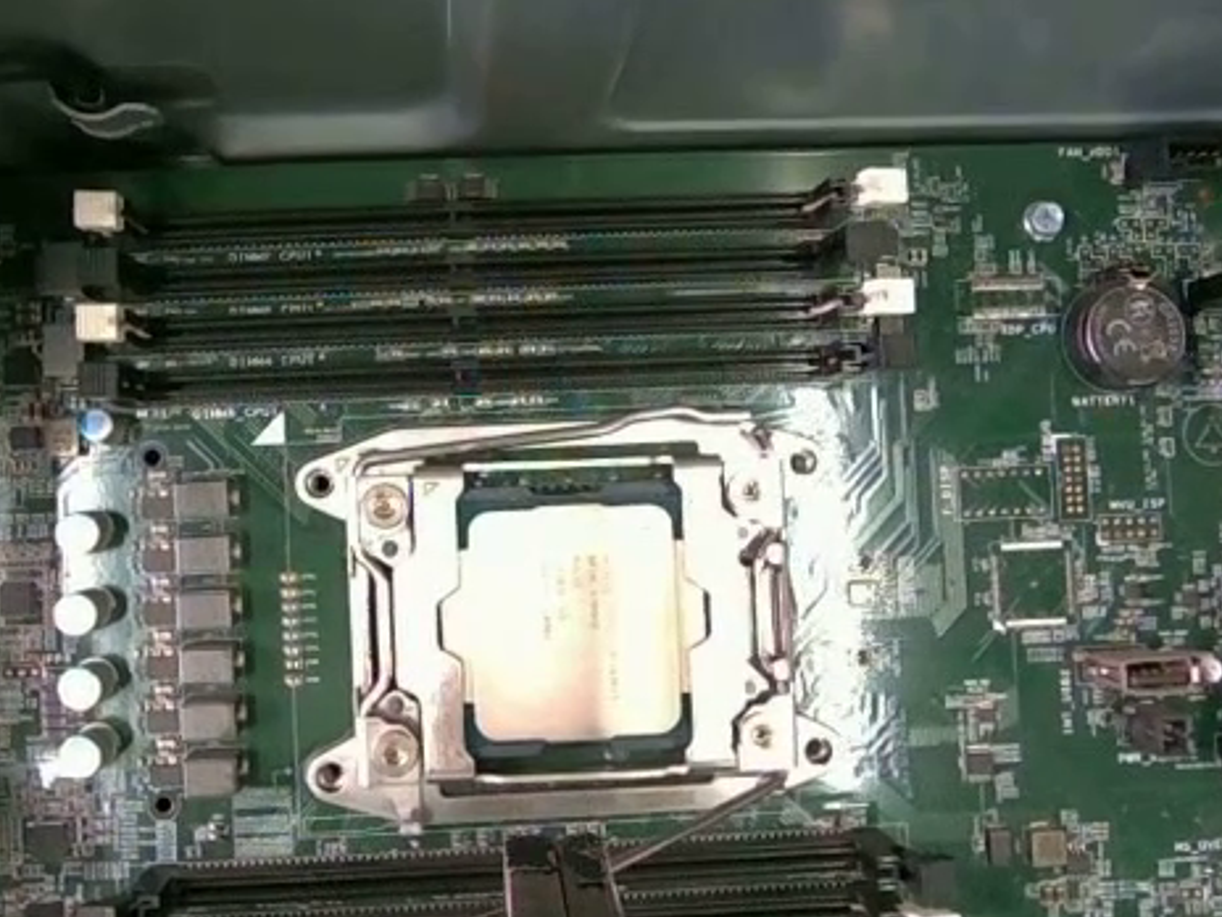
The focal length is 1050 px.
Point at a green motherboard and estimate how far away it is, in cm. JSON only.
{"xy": [1062, 596], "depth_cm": 20.5}
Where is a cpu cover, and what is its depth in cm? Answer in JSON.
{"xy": [404, 652], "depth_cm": 19.4}
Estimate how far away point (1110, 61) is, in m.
0.18
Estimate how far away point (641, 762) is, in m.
0.20
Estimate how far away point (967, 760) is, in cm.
20.2
